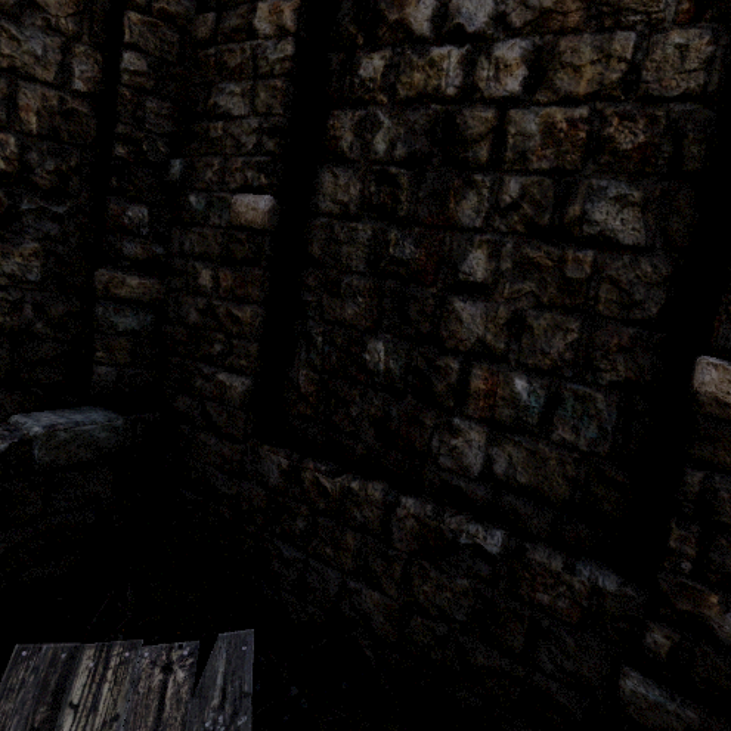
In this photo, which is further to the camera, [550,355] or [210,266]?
[210,266]

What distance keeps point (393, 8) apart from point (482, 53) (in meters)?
0.95

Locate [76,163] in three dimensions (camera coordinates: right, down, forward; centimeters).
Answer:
(-277, -195, 463)

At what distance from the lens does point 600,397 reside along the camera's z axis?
10.5 feet

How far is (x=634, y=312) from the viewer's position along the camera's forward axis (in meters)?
3.07

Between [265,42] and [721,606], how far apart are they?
5334 mm

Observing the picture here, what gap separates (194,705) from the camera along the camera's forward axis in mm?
2912

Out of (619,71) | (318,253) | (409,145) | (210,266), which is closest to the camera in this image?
(619,71)

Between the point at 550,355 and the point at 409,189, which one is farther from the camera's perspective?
the point at 409,189

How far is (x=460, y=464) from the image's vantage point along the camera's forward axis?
12.4ft

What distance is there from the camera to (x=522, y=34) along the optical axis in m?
3.28

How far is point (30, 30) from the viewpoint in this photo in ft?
14.0

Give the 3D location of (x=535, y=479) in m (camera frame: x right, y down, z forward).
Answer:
(1.27, 0.84, 3.48)

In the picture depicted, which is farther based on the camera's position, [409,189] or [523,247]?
[409,189]

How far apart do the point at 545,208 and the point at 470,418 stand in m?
1.66

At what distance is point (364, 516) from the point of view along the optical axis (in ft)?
13.0

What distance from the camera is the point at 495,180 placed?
3461 millimetres

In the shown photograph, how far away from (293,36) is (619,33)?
2587 mm

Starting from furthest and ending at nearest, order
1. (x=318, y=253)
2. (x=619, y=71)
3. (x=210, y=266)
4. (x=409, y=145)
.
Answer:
(x=210, y=266), (x=318, y=253), (x=409, y=145), (x=619, y=71)

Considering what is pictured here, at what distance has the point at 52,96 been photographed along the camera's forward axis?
443cm

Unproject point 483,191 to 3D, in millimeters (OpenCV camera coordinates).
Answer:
(908, -1332, 3511)

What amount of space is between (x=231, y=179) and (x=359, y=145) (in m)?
1.27

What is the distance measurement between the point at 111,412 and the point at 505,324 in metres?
3.73
